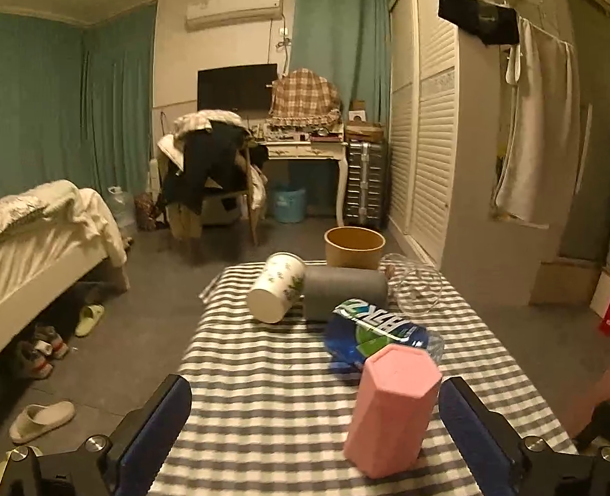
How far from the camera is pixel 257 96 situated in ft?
8.315

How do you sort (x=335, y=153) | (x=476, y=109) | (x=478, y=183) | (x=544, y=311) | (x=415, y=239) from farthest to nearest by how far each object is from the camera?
(x=335, y=153) → (x=415, y=239) → (x=544, y=311) → (x=478, y=183) → (x=476, y=109)

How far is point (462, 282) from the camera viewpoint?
1.369m

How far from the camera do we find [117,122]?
275.1 cm

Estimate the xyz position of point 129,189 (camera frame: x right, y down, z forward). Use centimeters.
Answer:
(-192.1, -70.2, 298.9)

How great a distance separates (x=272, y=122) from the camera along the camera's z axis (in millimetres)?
2459

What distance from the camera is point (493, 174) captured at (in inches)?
46.10

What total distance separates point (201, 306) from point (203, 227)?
1.282 meters

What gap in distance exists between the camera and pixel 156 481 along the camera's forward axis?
0.176 meters

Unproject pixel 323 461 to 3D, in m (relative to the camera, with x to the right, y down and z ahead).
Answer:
(0.014, 0.172, 0.207)

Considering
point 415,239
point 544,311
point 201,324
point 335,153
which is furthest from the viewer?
point 335,153

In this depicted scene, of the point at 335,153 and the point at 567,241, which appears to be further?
the point at 335,153

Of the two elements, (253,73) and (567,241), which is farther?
(253,73)

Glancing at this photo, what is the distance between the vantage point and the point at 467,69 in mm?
1028

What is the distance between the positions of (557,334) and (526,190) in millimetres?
737

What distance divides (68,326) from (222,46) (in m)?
2.616

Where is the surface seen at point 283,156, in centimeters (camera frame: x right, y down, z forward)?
(-16.8, -71.5, 233.2)

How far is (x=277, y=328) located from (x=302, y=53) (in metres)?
2.768

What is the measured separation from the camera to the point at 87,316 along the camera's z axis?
125.0 cm

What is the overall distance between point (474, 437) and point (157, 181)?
9.789ft

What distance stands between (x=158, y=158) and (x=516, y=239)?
2.139 meters

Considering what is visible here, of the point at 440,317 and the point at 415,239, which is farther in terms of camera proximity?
the point at 415,239

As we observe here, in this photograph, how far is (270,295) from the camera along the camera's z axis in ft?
1.224
